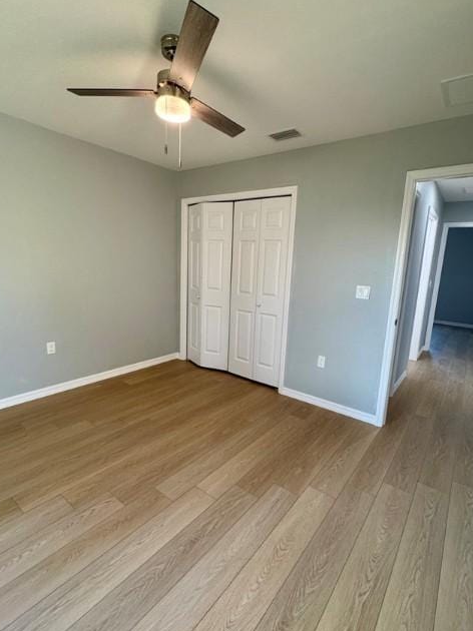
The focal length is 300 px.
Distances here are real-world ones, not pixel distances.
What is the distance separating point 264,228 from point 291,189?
485 mm

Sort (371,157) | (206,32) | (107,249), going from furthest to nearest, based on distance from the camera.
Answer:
1. (107,249)
2. (371,157)
3. (206,32)

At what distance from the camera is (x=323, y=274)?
2867 mm

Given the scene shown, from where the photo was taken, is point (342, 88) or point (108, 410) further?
point (108, 410)

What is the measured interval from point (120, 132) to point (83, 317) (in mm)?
1837

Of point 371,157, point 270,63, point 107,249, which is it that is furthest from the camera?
point 107,249

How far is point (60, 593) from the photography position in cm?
128

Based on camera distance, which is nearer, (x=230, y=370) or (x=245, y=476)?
(x=245, y=476)

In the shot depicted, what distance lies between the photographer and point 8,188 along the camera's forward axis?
8.38ft

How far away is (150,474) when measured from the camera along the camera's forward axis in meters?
1.99

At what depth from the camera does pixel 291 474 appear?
2.04 metres

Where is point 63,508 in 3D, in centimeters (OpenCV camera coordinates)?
(-98, 110, 170)

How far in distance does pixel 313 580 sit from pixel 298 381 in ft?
6.19

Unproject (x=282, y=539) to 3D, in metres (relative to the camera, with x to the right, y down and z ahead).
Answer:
(0.24, 1.18, 1.56)

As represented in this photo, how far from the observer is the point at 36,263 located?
110 inches

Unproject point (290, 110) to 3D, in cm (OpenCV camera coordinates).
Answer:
(39, -149, 215)

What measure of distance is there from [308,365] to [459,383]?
7.17 feet

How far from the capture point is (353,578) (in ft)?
4.50

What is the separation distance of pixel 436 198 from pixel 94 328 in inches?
189

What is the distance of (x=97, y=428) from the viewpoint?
2.50 m

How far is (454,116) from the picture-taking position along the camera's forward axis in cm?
211

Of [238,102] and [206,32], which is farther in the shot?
[238,102]

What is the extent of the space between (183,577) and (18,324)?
8.19ft
